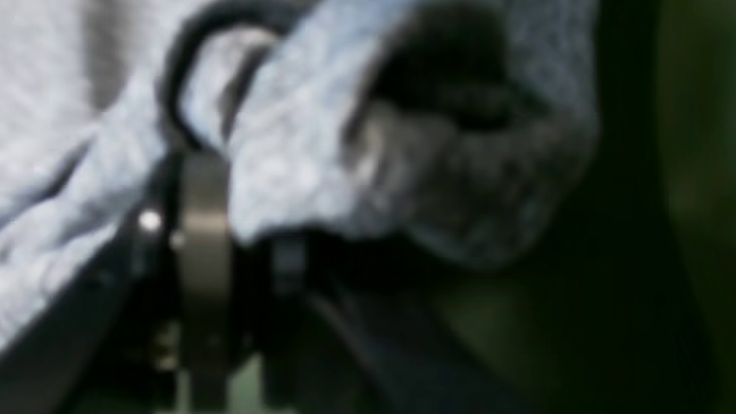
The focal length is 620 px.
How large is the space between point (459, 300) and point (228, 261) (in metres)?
0.059

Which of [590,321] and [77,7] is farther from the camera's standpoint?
[77,7]

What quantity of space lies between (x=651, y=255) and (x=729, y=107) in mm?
31

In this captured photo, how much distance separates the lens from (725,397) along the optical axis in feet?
0.399

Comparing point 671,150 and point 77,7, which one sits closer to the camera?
point 671,150

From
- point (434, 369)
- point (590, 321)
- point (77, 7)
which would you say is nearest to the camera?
point (434, 369)

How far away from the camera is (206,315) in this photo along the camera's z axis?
0.296ft

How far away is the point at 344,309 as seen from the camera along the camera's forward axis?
3.12 inches

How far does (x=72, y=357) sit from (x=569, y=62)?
10.9 cm

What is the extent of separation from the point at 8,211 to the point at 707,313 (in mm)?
162

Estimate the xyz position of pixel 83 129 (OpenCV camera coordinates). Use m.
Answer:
(-0.079, -0.022, 0.163)

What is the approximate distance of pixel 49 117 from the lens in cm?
17.2

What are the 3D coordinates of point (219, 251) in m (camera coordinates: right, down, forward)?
(-0.022, 0.007, 0.089)

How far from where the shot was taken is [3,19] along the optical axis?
0.190 m

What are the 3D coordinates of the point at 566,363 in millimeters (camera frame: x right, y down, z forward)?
(36, 30, 128)

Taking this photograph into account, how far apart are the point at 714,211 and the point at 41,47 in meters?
0.179

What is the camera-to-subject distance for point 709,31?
0.456 ft

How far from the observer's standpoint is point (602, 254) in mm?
131

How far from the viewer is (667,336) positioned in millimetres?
126

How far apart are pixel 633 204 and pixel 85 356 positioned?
107mm

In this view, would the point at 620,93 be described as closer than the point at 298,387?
No

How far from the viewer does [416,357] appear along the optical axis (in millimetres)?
72

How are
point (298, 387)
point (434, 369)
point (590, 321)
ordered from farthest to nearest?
point (590, 321), point (298, 387), point (434, 369)
